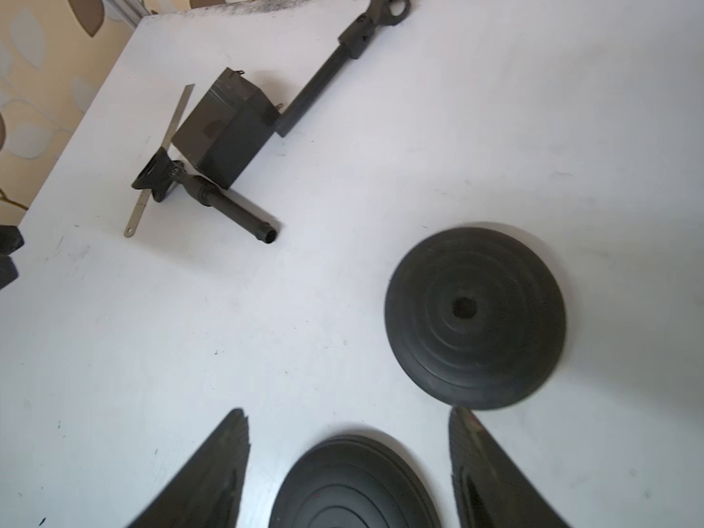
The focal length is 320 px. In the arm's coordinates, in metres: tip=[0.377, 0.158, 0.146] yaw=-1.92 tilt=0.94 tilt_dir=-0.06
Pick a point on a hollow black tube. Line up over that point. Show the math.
Hollow black tube: pixel (295, 110)
Going straight down, the gripper lands at: (418, 413)
Offset right in the picture ≈ -0.103 m
Offset up in the picture ≈ 0.269 m
Picture right, in the arm's axes = (cos(yaw), sin(yaw)) = (cos(-1.92), sin(-1.92)) = (-0.342, -0.940)
Picture up, in the arm's axes = (-sin(yaw), cos(yaw)) = (0.940, -0.342)
Move = offset right · picture right + offset up · picture up = -0.103 · (-0.342, -0.940) + 0.269 · (0.940, -0.342) = (0.288, 0.005) m
New position = tip + move = (0.377, 0.158) + (0.288, 0.005) = (0.665, 0.163) m
Length of the move = √(0.288² + 0.005²) = 0.288 m
Lined up before moving (within 0.02 m)? 0.288 ≥ 0.02, so no
